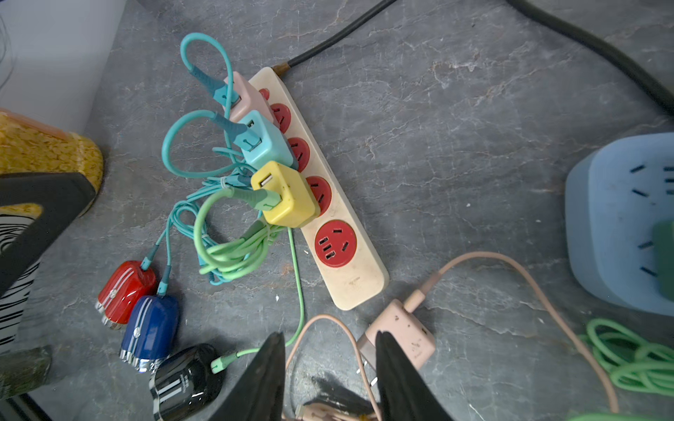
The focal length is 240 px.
Query: Is the yellow charger at (288, 198) to the gripper's left or to its right?
Result: From what I can see, left.
Query: Please report the distance between the fingertips and the black shaver at (186, 378).
Result: I estimate 0.212 metres.
Query: Lateral shift needed to align the end effector with the blue shaver at (152, 327)?
Result: Approximately 0.192 metres to the left.
Query: Which would be closer to the fingertips, the teal charger at (268, 145) or the scuffed cream power strip?
Result: That would be the scuffed cream power strip.
Query: My hand camera: how far up or down to the yellow charger at (288, 198) from my aim?
Result: You need 0.022 metres up.
